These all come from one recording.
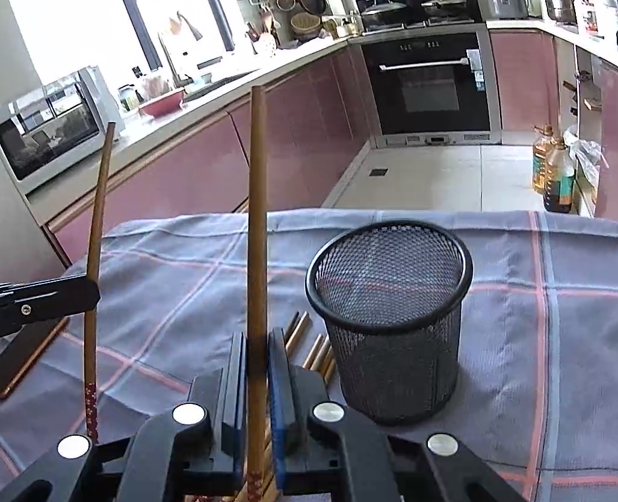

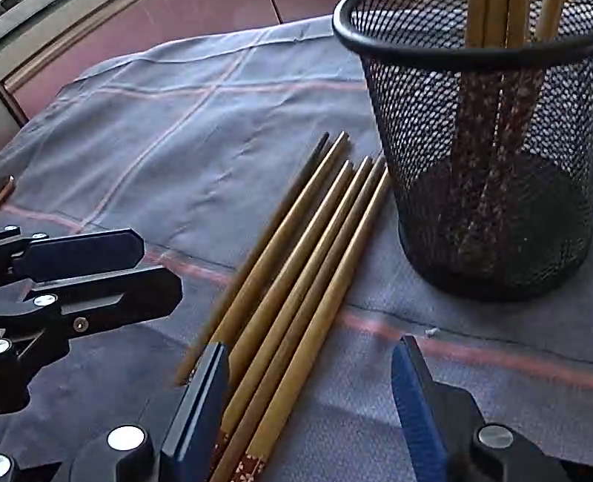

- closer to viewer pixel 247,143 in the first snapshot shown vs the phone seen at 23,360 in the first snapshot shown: the phone seen at 23,360 in the first snapshot shown
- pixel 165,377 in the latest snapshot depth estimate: 17.2 cm
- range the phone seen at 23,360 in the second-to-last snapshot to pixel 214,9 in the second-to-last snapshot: 241.8 cm
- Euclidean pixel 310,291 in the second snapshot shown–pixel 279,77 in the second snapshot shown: 19.3 cm
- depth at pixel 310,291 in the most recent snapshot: 17.5 cm
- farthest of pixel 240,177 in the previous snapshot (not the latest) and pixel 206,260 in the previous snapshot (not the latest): pixel 240,177 in the previous snapshot (not the latest)
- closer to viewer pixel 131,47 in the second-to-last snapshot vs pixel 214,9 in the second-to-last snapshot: pixel 131,47 in the second-to-last snapshot
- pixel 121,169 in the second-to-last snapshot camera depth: 79.3 cm
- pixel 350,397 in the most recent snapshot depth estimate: 14.4 cm
